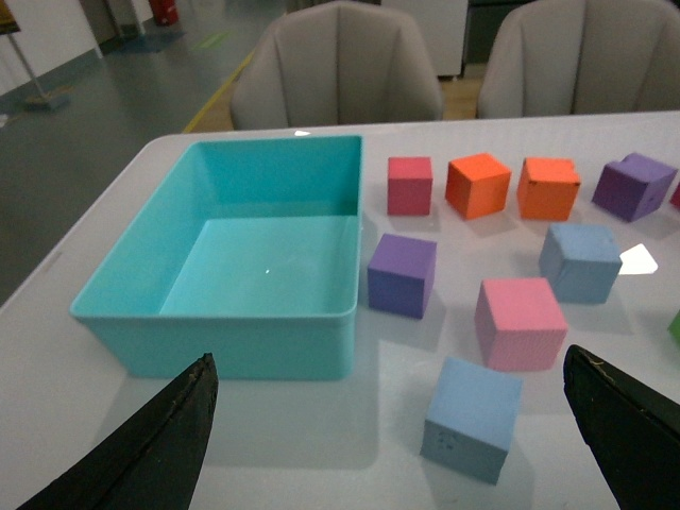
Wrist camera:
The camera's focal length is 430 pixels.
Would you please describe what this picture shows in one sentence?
A teal open container and several coloured blocks sit on a pale table with grey chairs behind it, and two dark gripper fingers reach in from the bottom of the view.

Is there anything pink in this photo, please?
Yes, there is a pink block in the photo.

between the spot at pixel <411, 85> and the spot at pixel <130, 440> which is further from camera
the spot at pixel <411, 85>

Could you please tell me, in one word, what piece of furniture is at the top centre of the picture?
Chair

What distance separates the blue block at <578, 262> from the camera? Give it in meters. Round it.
0.41 meters

